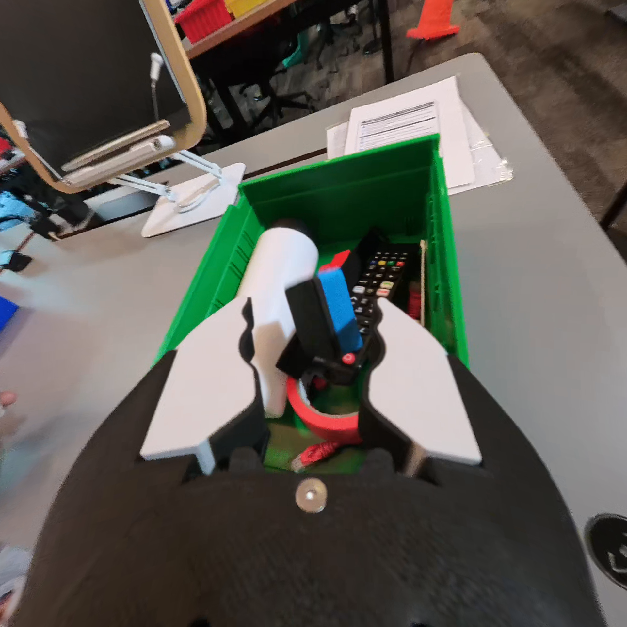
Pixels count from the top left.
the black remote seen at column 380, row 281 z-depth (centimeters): 24.7
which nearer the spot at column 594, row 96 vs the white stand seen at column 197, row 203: white stand seen at column 197, row 203
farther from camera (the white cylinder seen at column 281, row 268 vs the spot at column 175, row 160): spot at column 175, row 160
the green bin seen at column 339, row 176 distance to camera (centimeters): 26.9
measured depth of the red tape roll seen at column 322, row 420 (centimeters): 19.1
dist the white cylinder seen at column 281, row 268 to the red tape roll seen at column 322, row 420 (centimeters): 14.4
